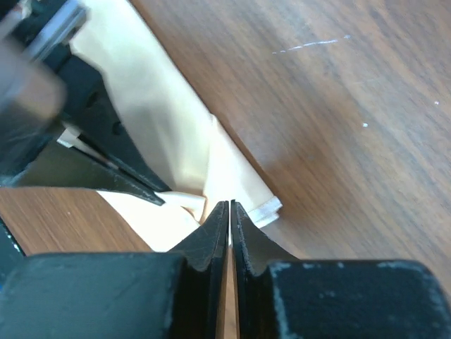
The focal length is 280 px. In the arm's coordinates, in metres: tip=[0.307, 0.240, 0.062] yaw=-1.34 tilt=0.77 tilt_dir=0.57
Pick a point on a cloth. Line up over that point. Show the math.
Cloth: pixel (180, 139)
Where the gripper would land: (249, 189)
Gap right in the picture ≈ -0.054 m
Gap up in the picture ≈ 0.034 m
Picture right, in the arm's axes = (cos(yaw), sin(yaw)) = (cos(-1.34), sin(-1.34)) = (0.229, -0.973)
Picture up, in the arm's axes = (-sin(yaw), cos(yaw)) = (0.973, 0.229)
Move = gap right × picture right + gap up × picture up = -0.054 × (0.229, -0.973) + 0.034 × (0.973, 0.229) = (0.021, 0.060) m
New position = tip + move = (0.307, 0.240) + (0.021, 0.060) = (0.328, 0.300) m
Distance to move = √(0.021² + 0.060²) = 0.064 m
Lined up to begin with (within 0.02 m)? 0.064 ≥ 0.02, so no
